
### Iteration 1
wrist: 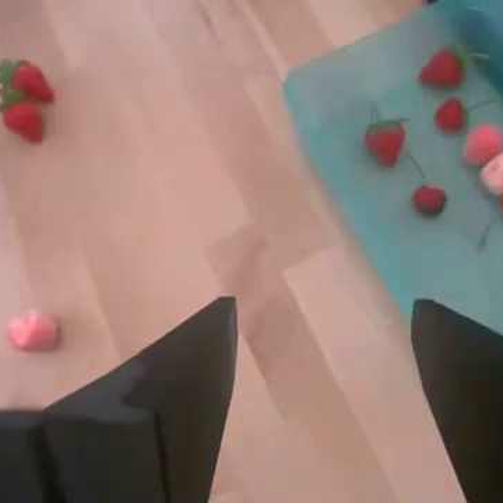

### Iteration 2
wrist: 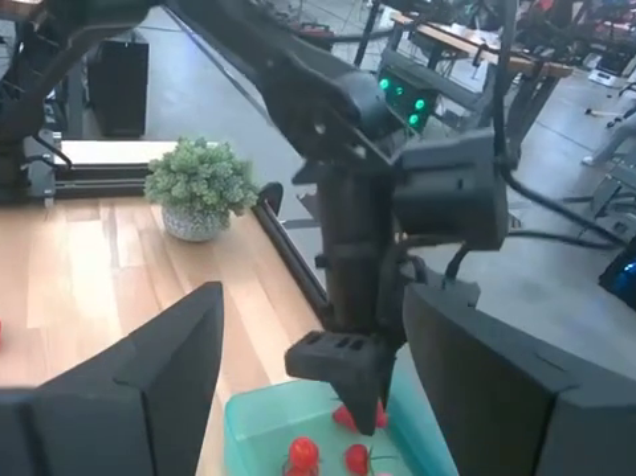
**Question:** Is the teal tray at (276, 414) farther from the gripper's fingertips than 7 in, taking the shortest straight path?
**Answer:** Yes

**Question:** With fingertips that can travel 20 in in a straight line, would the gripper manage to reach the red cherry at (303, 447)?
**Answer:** Yes

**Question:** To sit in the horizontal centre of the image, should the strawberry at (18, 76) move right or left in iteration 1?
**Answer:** Right

